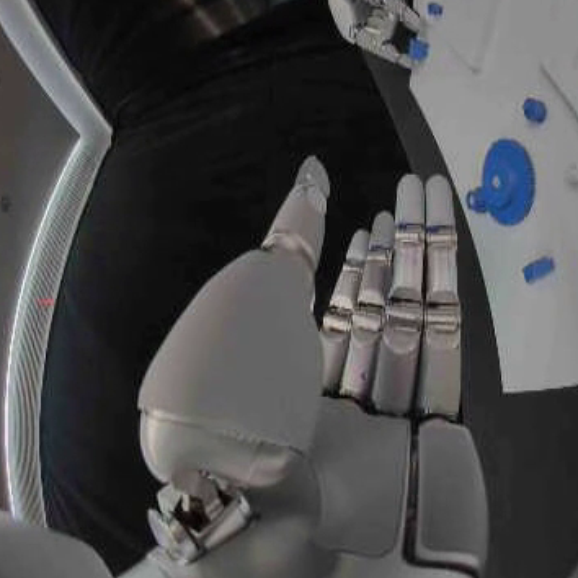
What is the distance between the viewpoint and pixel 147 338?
618mm

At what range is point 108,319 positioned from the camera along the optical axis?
663mm

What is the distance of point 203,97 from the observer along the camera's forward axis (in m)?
0.98

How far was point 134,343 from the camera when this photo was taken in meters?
0.62

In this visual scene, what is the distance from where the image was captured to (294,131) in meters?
0.77

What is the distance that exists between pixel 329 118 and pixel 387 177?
31.4 cm

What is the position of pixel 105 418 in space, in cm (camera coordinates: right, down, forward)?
(-60.2, 35.5, 55.3)

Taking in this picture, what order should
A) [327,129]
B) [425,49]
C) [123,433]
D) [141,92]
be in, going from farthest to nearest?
[141,92] → [327,129] → [123,433] → [425,49]

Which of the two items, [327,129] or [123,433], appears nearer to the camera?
[123,433]

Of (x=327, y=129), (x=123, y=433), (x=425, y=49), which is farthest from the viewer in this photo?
(x=327, y=129)

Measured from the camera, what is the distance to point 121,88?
1.00 metres

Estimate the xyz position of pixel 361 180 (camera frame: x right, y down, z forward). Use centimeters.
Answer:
(22.8, -27.0, 64.6)

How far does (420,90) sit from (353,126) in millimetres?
553

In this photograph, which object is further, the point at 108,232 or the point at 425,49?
the point at 108,232

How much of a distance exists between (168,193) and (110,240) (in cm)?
32.6

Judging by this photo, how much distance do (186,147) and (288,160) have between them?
50.7 centimetres

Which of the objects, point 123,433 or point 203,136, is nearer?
point 123,433

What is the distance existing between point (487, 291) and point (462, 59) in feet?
0.66

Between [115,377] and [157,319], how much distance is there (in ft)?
0.76

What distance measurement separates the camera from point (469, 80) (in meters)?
0.14

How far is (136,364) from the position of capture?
0.60 m

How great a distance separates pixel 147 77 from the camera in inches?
39.94

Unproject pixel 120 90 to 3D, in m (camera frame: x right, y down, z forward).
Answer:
(-1.156, -1.044, 1.013)
